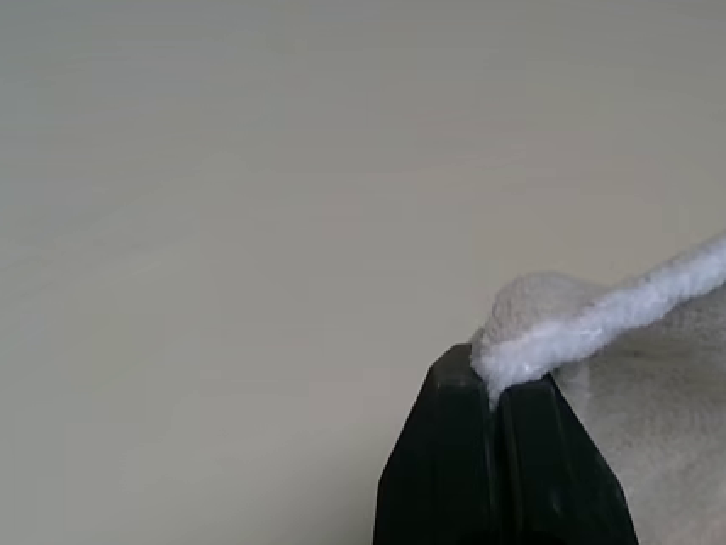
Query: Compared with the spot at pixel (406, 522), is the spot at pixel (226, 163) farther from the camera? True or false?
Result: true
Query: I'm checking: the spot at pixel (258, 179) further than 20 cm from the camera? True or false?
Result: true
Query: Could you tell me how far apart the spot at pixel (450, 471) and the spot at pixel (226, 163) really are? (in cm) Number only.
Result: 41.8
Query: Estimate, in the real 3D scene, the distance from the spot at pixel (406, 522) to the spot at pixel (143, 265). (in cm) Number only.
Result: 35.9
